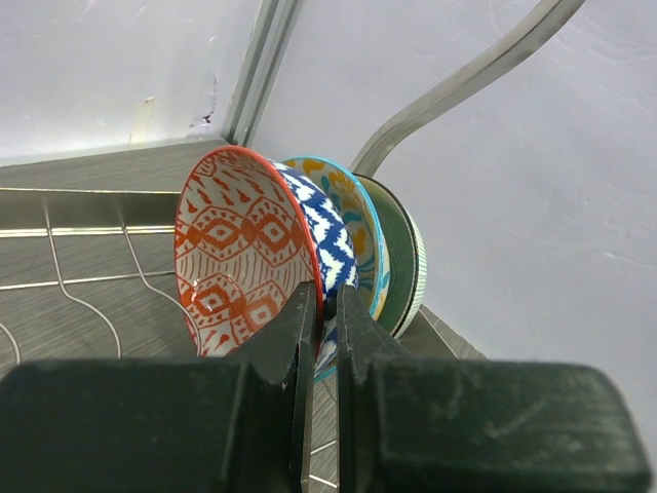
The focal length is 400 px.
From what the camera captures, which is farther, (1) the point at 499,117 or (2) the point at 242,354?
(1) the point at 499,117

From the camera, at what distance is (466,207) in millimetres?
420

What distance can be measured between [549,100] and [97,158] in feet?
1.34

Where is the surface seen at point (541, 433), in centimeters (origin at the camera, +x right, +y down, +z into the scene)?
(1.6, 1.4, 3.1)

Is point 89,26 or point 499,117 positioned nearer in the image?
point 89,26

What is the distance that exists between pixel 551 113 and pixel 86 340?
40.0cm

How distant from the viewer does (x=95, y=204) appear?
231 mm

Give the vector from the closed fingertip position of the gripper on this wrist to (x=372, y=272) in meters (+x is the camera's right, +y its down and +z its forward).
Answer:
(0.021, -0.006, 0.031)

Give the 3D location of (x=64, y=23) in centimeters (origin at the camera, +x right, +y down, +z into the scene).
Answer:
(-20.1, -17.1, 30.2)

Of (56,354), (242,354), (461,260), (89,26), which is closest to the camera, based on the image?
(242,354)

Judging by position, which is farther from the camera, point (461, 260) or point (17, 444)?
point (461, 260)

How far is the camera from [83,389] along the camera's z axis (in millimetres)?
33

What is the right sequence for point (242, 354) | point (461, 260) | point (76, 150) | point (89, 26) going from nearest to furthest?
point (242, 354), point (89, 26), point (76, 150), point (461, 260)

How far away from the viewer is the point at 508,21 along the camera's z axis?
0.35m

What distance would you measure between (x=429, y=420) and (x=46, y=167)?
383 millimetres

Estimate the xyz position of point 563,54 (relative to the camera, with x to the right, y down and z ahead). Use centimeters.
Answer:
(19.8, -16.4, 33.8)

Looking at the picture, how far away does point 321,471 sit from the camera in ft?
0.77

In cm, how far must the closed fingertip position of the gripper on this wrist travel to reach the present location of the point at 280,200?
5.8

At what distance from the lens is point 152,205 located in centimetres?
25.0

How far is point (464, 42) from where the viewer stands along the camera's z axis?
1.228ft

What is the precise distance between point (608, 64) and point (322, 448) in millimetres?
366

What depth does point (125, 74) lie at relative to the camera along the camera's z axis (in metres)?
0.37

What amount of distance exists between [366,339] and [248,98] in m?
0.46

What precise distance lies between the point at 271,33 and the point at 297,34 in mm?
30

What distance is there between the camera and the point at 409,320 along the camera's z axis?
0.21 m

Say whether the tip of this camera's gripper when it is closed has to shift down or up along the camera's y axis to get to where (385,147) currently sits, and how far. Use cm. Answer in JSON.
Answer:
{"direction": "up", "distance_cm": 8.8}

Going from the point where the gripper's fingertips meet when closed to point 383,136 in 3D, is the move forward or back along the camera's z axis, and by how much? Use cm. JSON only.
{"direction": "forward", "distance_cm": 12.7}
